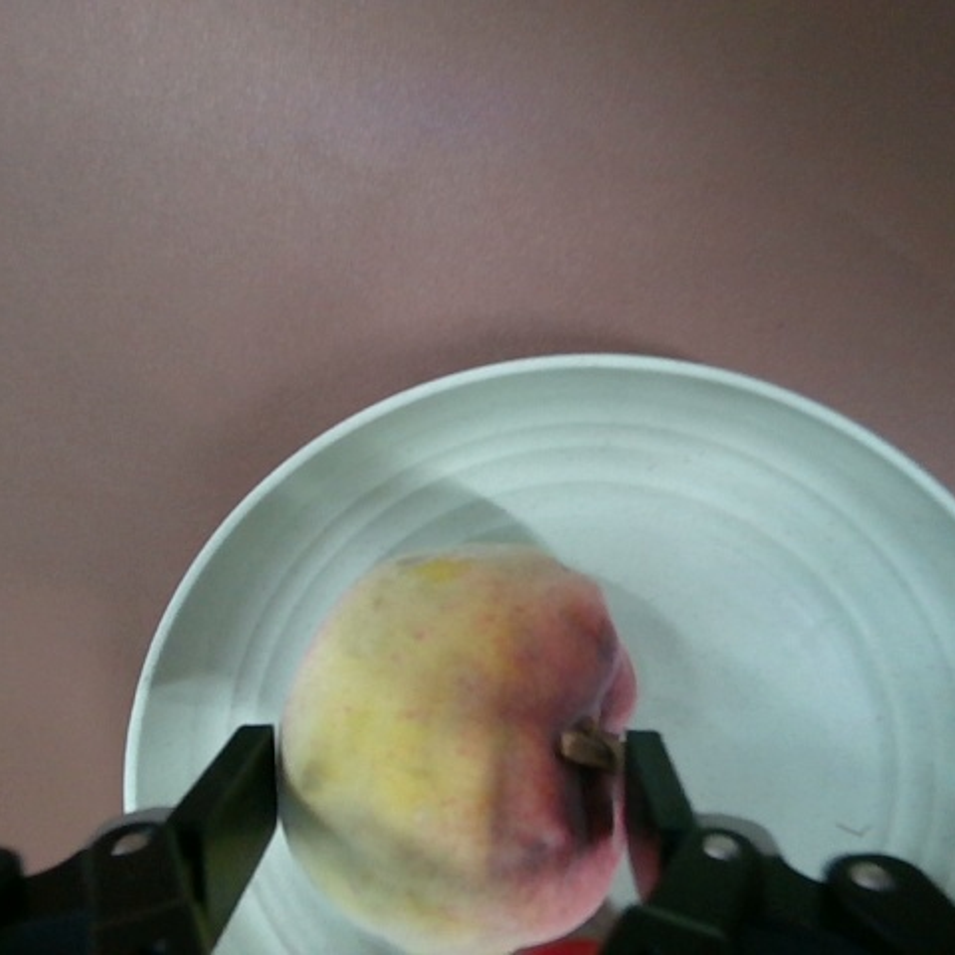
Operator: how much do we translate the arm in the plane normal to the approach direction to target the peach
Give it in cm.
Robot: Right by 0.3 centimeters, then up by 2.6 centimeters
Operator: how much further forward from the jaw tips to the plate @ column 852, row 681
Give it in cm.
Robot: ~3.2 centimeters
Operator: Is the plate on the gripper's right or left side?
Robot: Right
